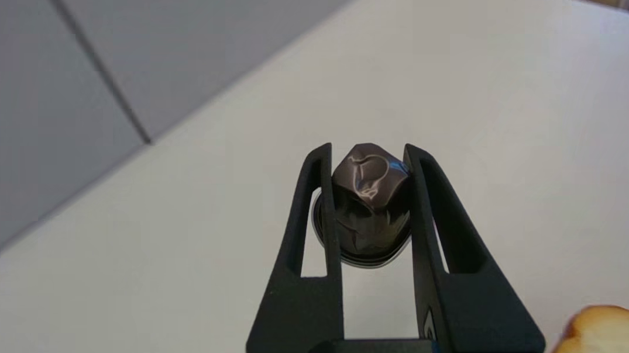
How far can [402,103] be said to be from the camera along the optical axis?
31.8 cm

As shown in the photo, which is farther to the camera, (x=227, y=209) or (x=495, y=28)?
(x=495, y=28)

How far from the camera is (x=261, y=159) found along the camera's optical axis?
0.295 m

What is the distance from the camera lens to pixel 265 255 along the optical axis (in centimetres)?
24.2

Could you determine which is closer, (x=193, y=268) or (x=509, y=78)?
(x=193, y=268)

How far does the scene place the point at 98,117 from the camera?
273 millimetres

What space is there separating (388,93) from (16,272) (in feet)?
0.979

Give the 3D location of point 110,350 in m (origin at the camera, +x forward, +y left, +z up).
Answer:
(0.217, 0.112, -0.097)

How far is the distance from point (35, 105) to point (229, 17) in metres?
0.154

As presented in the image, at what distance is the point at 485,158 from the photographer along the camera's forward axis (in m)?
0.268

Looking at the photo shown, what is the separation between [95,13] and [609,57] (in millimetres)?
416

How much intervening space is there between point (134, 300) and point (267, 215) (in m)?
0.094

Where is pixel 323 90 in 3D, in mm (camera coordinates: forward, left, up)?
(341, -9, 77)

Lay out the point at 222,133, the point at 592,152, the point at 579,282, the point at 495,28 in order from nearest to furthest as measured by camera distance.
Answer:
the point at 579,282
the point at 592,152
the point at 222,133
the point at 495,28

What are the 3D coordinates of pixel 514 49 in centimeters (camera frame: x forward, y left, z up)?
(34.8, -19.3, 12.3)

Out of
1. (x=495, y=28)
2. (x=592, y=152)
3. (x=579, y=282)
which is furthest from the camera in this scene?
(x=495, y=28)

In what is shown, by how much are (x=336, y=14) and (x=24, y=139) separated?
0.313 meters

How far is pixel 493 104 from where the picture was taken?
0.303 metres

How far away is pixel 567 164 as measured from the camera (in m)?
0.255

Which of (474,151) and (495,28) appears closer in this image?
(474,151)

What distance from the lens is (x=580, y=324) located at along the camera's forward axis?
16.3 centimetres

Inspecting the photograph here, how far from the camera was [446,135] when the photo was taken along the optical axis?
0.288m

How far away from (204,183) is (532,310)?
0.755ft
